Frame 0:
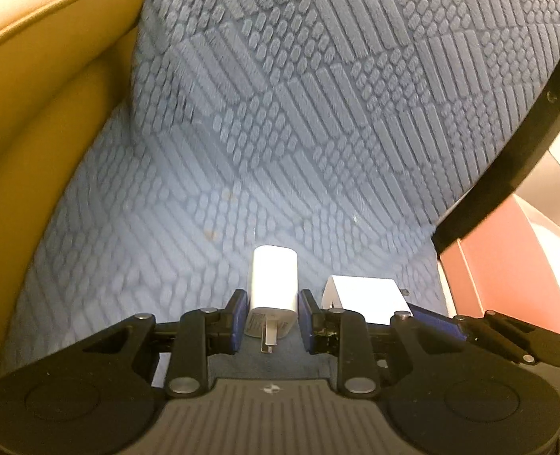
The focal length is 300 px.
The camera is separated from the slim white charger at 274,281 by 0.143 m.
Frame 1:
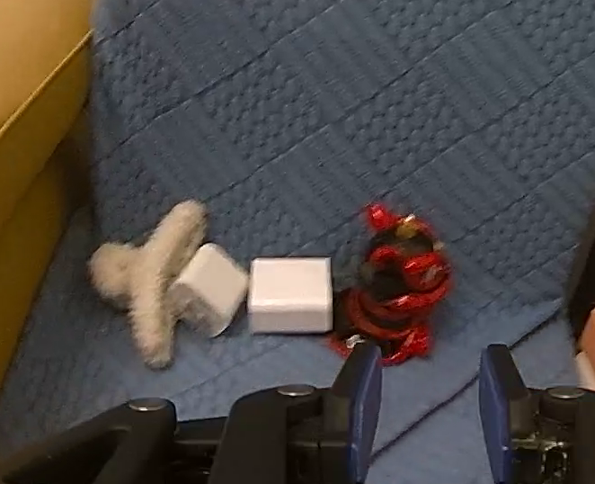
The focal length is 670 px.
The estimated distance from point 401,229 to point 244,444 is 0.350 m.
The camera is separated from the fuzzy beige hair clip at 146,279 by 0.437 m.
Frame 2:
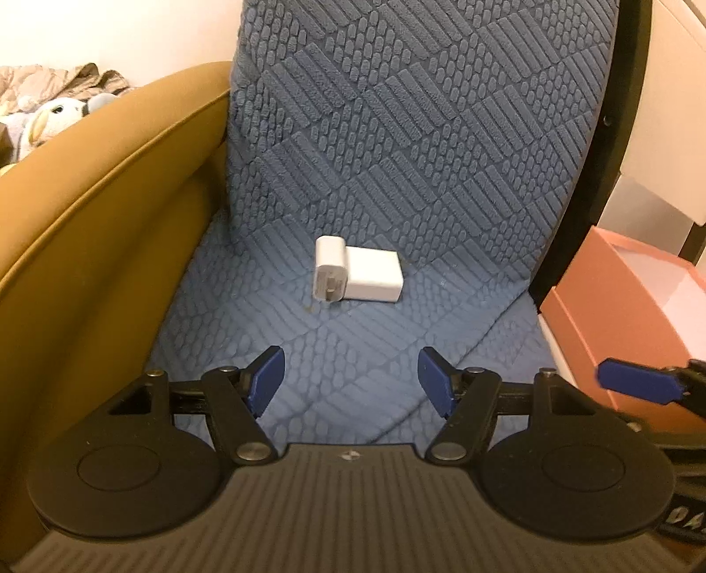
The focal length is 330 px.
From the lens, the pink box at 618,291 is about 0.251 m away.
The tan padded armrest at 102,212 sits 0.136 m from the camera.
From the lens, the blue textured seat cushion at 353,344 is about 0.285 m away.
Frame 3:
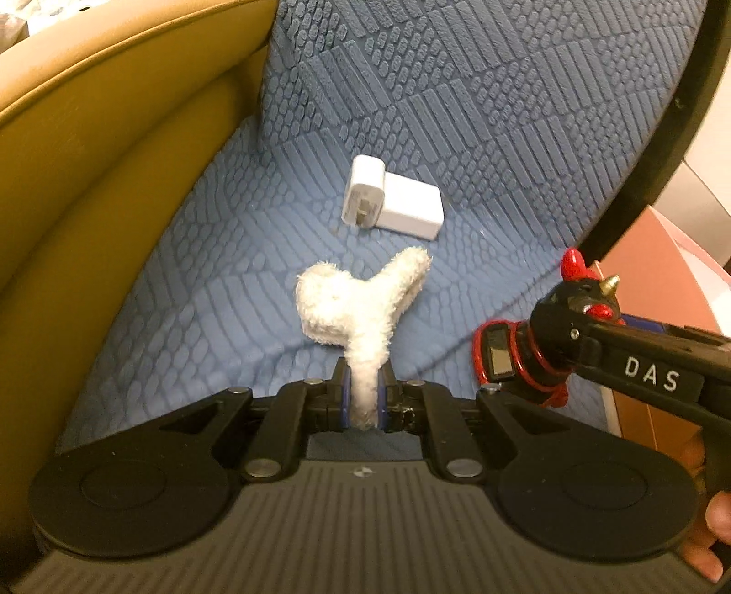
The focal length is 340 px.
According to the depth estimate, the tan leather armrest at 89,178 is 0.118 m from the camera.
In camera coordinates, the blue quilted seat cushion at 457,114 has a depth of 0.261 m.
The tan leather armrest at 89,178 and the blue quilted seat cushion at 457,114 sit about 0.273 m from each other.
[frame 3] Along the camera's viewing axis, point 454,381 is 0.214 m out.
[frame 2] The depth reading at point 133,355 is 0.193 m.
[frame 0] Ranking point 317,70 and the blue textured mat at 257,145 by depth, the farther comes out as the blue textured mat at 257,145.
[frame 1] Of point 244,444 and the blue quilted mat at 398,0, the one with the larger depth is the blue quilted mat at 398,0.
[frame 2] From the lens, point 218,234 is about 0.320 m away.
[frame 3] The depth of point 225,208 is 0.246 m.
